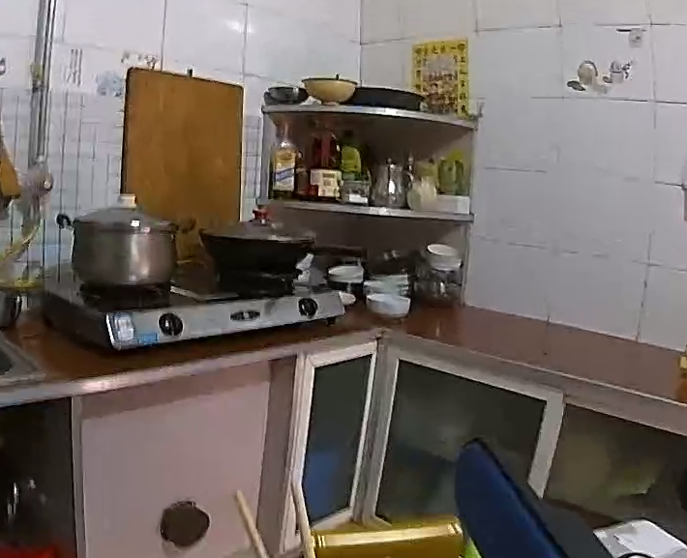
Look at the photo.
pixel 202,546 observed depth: 1.4 m
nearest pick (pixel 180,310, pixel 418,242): Pixel 180,310
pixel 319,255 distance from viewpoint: 2.2 m
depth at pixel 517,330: 1.8 m
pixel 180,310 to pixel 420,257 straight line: 1.1 m
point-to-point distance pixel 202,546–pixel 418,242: 1.3 m
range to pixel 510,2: 1.9 m
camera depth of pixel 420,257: 2.1 m
